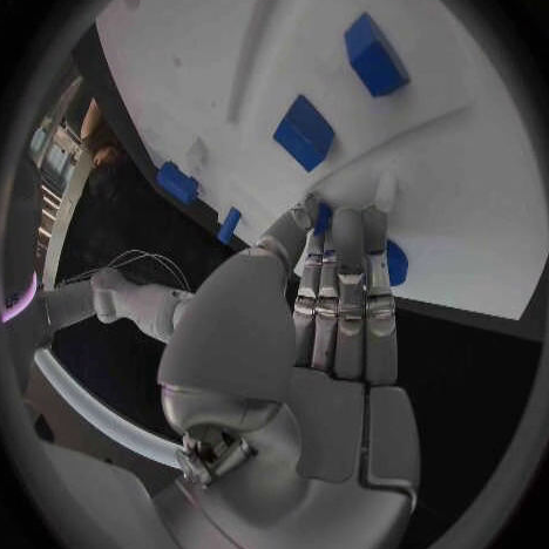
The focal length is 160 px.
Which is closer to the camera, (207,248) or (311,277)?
(311,277)

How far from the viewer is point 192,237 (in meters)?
0.73

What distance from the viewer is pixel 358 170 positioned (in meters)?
0.07

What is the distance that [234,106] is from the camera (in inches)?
2.85

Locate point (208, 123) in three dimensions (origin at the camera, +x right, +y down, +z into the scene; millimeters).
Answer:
(-50, -91, 93)

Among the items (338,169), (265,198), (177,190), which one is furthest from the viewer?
(177,190)

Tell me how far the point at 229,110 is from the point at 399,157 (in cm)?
9.7

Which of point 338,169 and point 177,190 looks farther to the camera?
point 177,190

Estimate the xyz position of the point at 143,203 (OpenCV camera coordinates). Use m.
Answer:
(-0.567, -0.245, 0.522)

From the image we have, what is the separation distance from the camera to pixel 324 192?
101 mm

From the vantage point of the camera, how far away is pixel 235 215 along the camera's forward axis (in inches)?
7.32

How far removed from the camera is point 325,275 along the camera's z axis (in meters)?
0.10

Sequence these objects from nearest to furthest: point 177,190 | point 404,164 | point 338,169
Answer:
1. point 404,164
2. point 338,169
3. point 177,190

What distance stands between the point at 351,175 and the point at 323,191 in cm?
2.5

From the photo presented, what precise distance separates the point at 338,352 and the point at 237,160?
13.4cm

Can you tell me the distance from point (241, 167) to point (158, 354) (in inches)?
54.29

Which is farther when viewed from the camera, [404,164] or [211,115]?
[211,115]

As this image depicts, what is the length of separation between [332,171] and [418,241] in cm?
6.9

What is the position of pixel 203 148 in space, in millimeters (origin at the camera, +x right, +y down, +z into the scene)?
(-67, -95, 122)

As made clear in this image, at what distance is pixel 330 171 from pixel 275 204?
72 millimetres

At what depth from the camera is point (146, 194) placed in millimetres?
517

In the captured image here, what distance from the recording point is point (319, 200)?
109 mm

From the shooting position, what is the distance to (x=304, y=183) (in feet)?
0.34
